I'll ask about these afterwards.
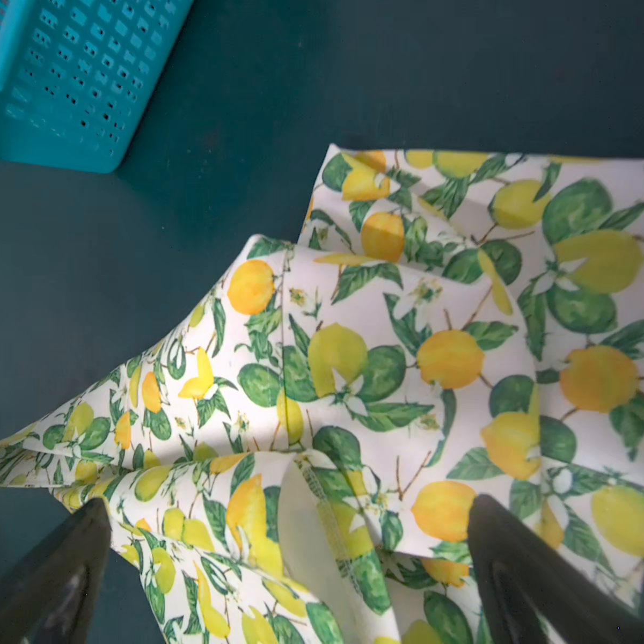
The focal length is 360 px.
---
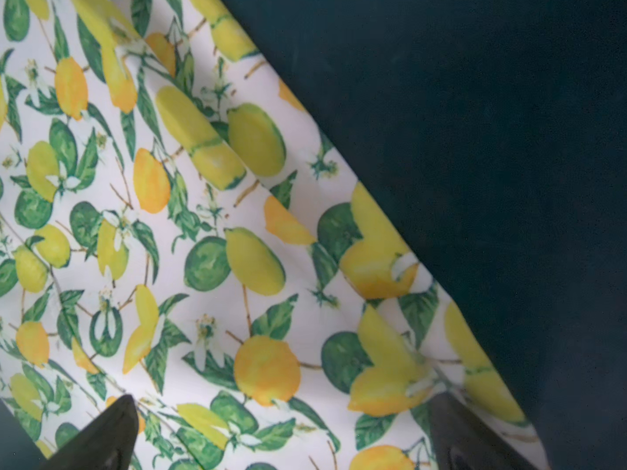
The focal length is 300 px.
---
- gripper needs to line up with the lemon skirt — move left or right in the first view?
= right
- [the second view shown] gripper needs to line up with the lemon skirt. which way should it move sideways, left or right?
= left
